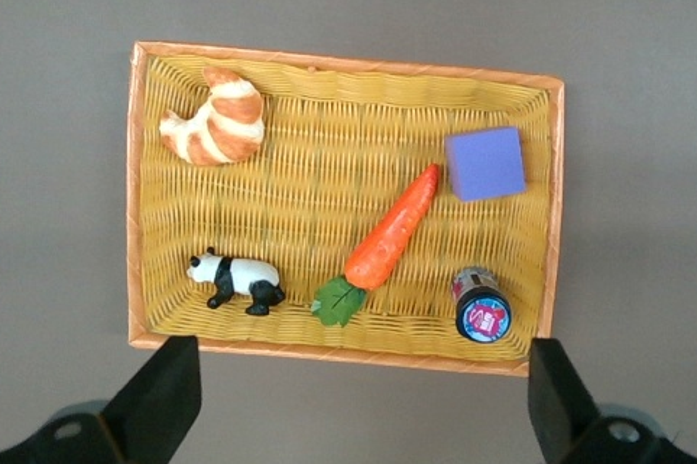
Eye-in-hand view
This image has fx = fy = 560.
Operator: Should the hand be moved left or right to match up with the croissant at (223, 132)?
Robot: Left.
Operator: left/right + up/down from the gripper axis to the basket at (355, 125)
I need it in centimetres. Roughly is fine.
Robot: Left: 4 cm; up: 6 cm.
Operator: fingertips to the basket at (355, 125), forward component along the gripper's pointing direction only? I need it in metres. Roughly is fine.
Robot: 0.41 m.
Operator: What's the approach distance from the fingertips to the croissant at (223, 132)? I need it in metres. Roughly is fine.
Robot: 0.36 m.
